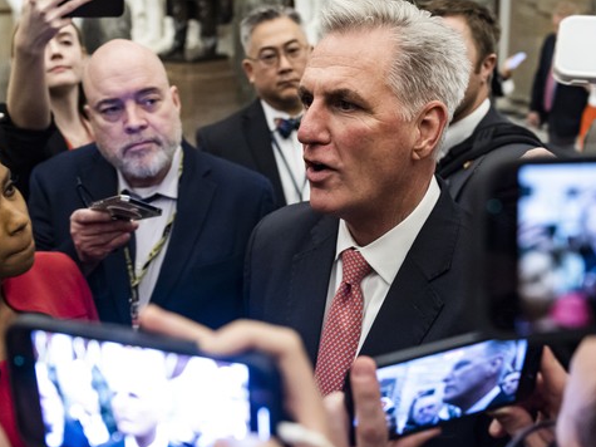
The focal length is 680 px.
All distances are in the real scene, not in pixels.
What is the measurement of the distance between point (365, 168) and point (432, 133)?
22cm

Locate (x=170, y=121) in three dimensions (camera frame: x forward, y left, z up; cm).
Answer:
(262, 49, 39)

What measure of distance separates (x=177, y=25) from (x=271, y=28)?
6.05m

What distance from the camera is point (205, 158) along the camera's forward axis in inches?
108

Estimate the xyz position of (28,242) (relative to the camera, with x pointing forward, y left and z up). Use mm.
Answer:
(1767, 679, -48)

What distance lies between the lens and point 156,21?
1000cm

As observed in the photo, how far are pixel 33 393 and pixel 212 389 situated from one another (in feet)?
0.71

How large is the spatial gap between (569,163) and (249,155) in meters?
3.14

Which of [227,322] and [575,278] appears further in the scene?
[227,322]

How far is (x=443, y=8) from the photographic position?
10.5 feet

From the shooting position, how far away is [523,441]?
2.93ft

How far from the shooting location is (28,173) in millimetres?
3179

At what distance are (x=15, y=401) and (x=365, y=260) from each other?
1001 millimetres

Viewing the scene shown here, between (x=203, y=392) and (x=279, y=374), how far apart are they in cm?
8

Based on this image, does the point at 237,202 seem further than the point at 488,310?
Yes

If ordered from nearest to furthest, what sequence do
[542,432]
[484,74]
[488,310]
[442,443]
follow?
[488,310] → [542,432] → [442,443] → [484,74]

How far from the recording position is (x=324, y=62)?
1.73 meters

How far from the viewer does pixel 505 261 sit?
636 mm

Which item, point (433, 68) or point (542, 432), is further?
point (433, 68)

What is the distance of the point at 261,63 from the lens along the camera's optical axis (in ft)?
12.6

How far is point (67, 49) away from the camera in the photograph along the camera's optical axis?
3698 millimetres

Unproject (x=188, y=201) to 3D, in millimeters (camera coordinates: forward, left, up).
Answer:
(2594, 409, 84)

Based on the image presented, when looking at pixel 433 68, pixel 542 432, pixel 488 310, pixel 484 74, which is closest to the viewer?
pixel 488 310
